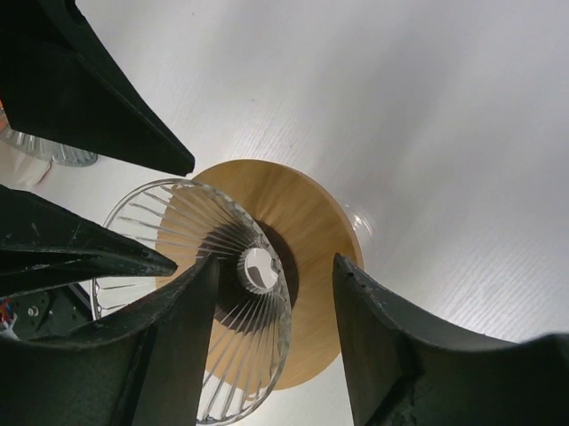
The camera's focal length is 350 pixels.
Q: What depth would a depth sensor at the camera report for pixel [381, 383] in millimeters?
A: 81 mm.
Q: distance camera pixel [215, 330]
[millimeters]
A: 187 mm.
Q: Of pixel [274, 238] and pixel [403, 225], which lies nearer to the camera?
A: Pixel [274, 238].
